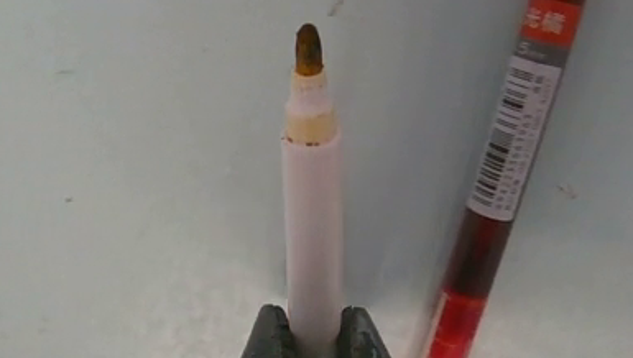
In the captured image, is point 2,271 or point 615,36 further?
point 2,271

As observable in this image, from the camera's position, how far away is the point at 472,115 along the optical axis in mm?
139

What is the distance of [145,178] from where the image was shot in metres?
0.154

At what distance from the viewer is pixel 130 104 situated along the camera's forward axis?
0.150 meters

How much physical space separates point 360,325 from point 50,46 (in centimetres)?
8.6

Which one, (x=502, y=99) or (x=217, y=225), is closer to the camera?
(x=502, y=99)

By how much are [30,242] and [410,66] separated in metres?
0.095

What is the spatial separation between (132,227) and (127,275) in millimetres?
12

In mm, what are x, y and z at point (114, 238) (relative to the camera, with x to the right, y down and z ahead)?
(-46, 14, 160)

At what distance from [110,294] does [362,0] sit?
8.8 centimetres

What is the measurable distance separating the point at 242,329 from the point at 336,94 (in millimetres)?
59

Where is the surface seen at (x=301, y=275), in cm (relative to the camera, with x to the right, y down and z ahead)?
(-0.3, 1.9, 13.6)

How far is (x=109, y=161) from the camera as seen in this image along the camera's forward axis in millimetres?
155

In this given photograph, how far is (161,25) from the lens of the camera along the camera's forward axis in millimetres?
144

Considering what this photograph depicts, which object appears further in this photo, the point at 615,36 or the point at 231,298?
the point at 231,298

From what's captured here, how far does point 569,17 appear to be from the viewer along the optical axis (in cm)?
12.4

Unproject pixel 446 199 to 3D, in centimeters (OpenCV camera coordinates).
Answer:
(2.6, 0.4, 14.4)

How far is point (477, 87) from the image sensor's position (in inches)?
5.40

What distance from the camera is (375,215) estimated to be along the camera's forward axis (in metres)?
0.147

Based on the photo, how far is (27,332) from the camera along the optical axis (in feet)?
0.563

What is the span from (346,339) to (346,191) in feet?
0.114
